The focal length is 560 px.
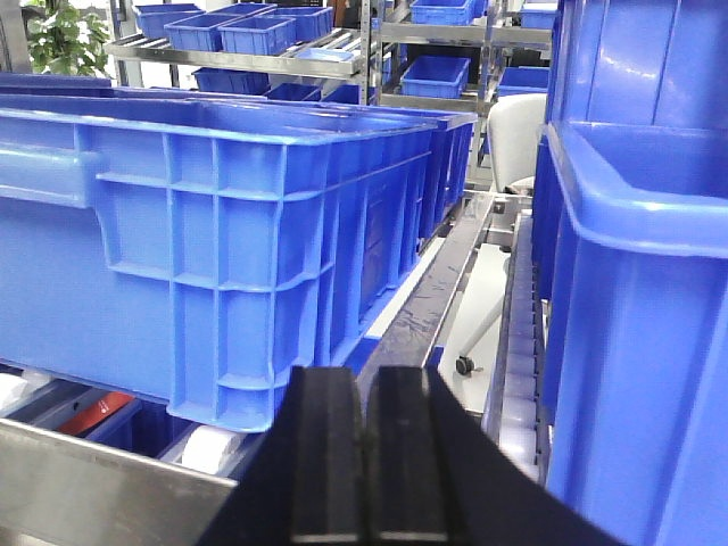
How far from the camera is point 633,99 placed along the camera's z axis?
570 mm

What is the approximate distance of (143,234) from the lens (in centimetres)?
29.1

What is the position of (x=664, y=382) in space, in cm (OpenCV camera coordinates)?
(10.6, 4.6, 20.2)

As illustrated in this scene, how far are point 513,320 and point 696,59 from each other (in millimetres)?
305

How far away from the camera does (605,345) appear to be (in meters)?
0.20

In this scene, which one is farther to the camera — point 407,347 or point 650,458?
point 407,347

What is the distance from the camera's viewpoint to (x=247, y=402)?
30.6cm

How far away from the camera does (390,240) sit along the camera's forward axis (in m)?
0.53

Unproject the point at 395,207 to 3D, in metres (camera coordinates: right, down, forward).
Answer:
(0.027, -0.041, 0.513)

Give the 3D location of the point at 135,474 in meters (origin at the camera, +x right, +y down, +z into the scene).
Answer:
(-0.105, 0.102, 0.260)

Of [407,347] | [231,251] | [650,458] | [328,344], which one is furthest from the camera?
[407,347]

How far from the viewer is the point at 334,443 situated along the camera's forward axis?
0.09 m

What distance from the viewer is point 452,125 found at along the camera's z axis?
71.4 cm

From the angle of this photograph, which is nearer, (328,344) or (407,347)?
(328,344)

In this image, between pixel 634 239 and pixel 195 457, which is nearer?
pixel 634 239

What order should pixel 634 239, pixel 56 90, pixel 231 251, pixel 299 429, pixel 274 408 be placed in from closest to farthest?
1. pixel 299 429
2. pixel 634 239
3. pixel 231 251
4. pixel 274 408
5. pixel 56 90

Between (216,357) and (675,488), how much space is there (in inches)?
8.42

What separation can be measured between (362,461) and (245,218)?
0.677ft

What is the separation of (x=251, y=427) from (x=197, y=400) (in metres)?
0.04

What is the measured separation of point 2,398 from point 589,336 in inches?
13.08

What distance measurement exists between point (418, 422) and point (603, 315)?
13.5 cm

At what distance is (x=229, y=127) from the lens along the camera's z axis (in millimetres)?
707

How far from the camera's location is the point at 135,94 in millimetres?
768
